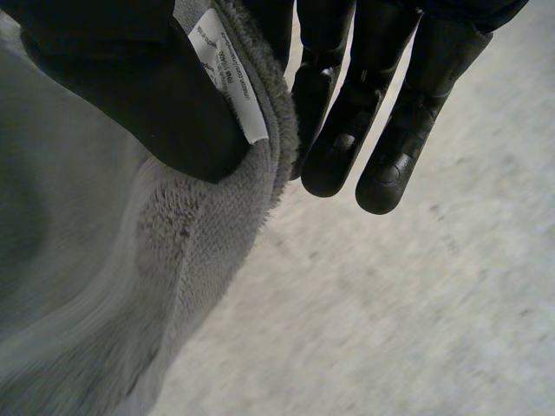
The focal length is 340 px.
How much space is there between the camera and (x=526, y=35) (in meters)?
0.768

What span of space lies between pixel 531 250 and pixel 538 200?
4.12 inches

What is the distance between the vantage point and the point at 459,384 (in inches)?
22.07

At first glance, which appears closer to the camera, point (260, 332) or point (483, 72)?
point (260, 332)

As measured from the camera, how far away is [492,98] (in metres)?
0.718

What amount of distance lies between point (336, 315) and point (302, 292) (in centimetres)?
6.7

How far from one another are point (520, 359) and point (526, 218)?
0.257 metres

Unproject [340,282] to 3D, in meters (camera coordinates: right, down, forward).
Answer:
(0.113, 0.132, 0.585)

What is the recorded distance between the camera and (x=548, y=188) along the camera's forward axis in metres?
0.674

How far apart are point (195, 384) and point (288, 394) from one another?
14.3cm

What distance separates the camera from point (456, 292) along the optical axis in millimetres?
602

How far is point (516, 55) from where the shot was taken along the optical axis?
0.752 m

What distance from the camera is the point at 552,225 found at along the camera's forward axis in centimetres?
65.3

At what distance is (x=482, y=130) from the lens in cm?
69.6

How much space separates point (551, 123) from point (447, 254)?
389mm

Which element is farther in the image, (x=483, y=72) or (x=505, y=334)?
(x=483, y=72)

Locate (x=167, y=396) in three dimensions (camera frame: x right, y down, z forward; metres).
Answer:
(-0.158, 0.283, 0.500)

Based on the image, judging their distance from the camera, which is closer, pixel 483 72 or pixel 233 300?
pixel 233 300

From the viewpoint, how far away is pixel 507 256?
0.630m

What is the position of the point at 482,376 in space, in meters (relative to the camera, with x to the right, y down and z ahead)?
(0.350, 0.288, 0.568)

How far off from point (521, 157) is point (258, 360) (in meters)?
0.647
